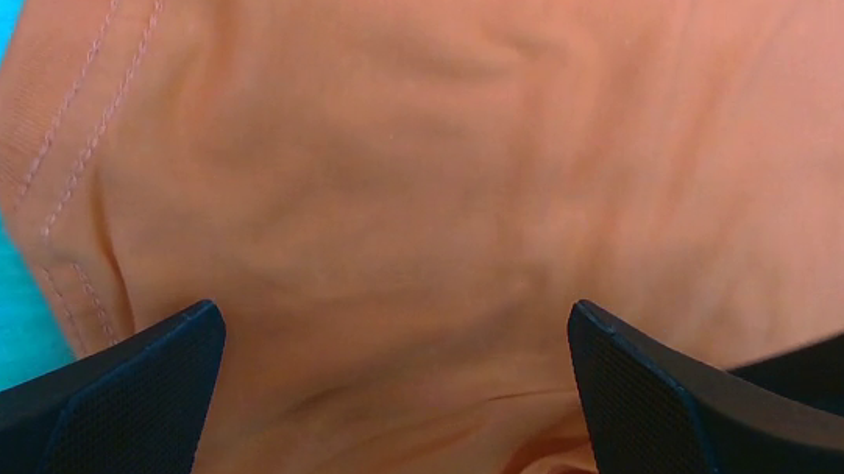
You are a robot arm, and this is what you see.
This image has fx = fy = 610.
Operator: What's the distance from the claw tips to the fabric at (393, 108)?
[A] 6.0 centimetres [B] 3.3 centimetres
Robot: A
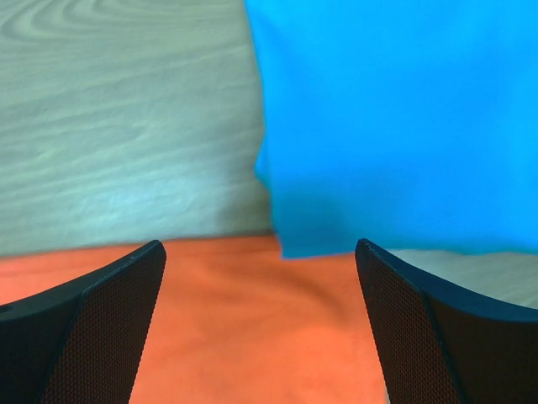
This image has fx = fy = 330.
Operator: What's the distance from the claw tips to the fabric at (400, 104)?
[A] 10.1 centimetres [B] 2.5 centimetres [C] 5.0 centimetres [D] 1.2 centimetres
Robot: A
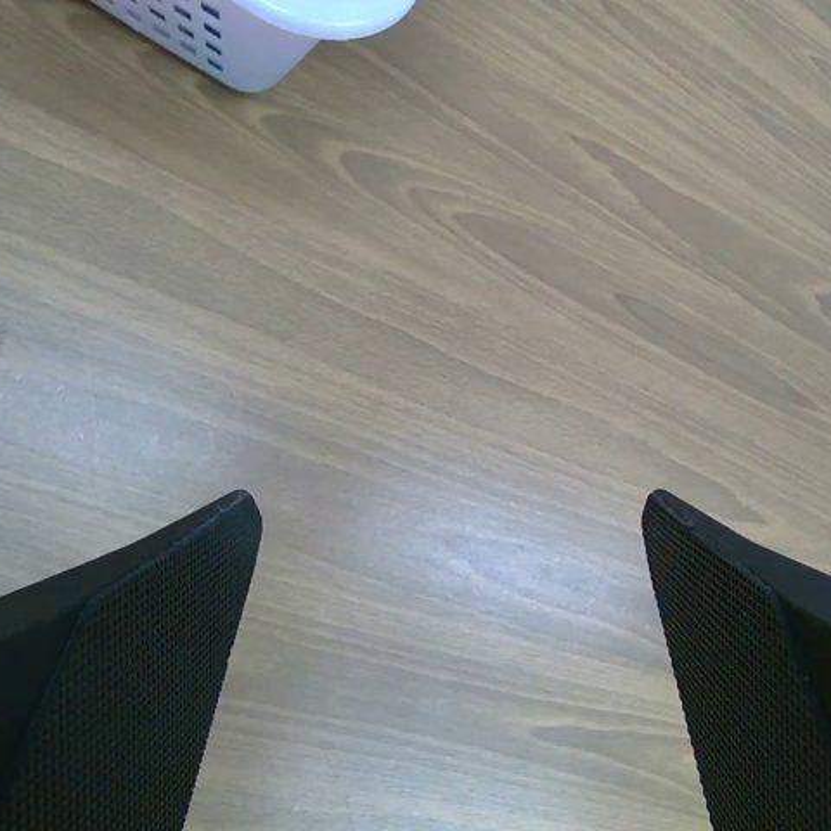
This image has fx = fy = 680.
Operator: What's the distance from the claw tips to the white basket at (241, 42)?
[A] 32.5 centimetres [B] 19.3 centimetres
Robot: B
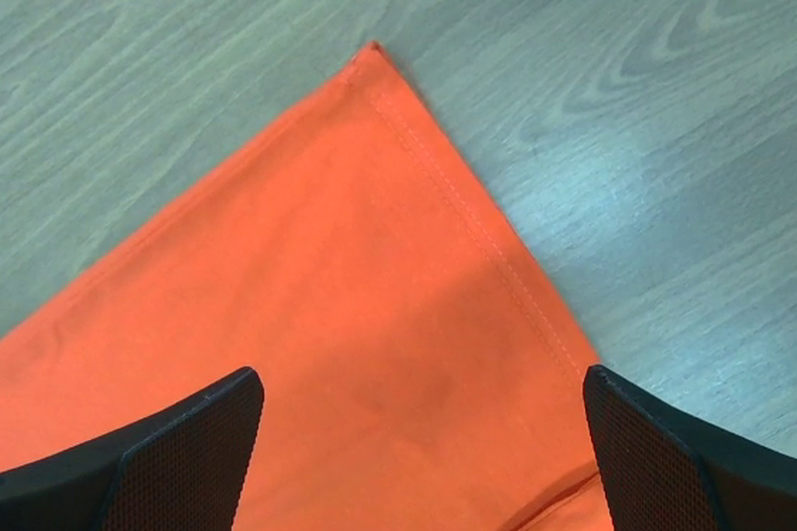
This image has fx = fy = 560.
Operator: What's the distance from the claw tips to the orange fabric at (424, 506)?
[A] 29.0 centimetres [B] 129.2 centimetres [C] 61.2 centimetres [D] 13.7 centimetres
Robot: D
